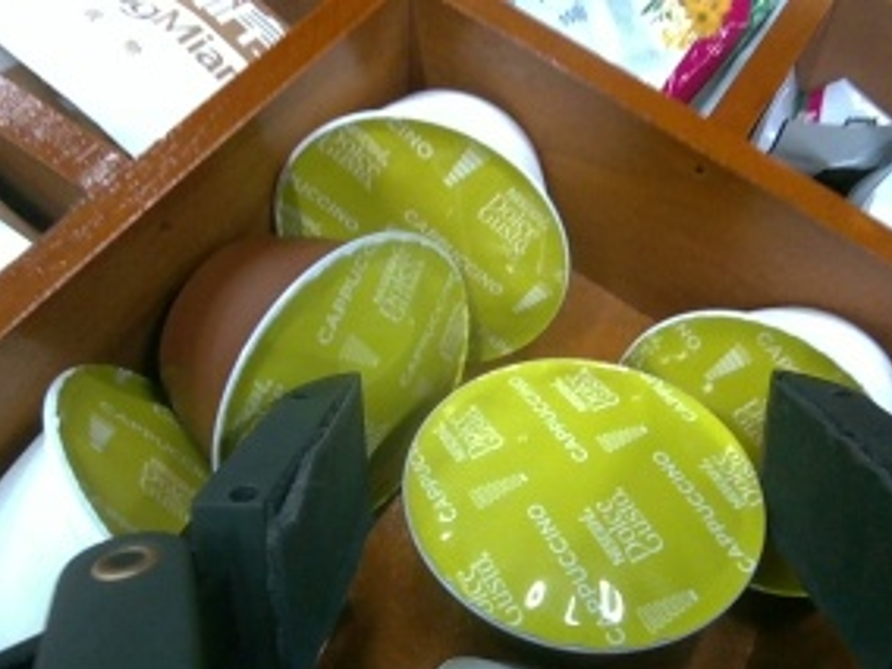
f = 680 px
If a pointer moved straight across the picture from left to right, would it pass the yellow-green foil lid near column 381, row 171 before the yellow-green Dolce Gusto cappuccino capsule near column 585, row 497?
Yes.
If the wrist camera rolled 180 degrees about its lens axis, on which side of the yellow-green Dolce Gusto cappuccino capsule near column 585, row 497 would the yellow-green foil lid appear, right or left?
Right.
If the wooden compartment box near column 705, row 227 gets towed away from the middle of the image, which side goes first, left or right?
Right.
